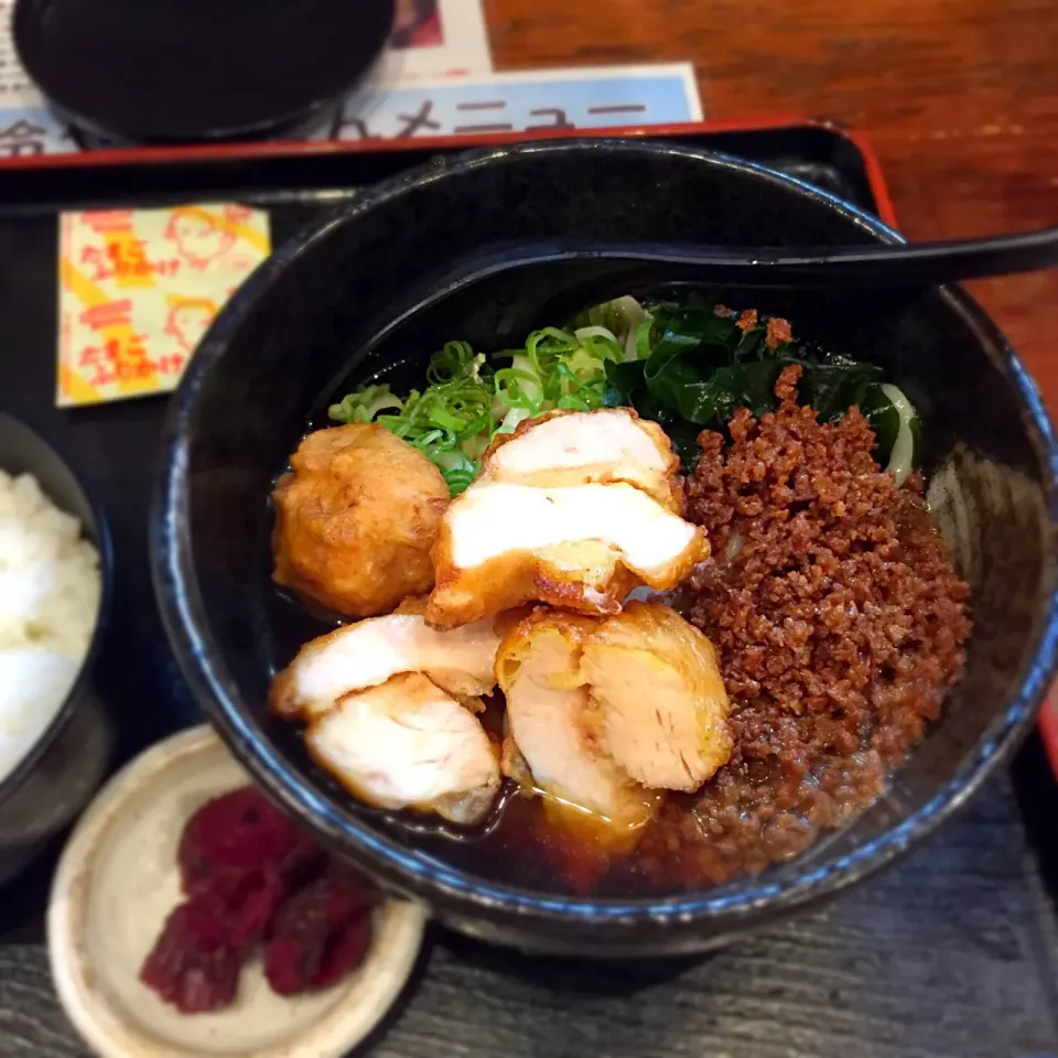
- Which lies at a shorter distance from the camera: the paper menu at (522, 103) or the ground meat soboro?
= ground meat soboro
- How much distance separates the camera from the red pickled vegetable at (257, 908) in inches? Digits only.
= 14.0
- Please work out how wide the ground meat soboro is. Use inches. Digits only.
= 2.4
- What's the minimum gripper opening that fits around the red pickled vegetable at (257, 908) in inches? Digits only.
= 2.0
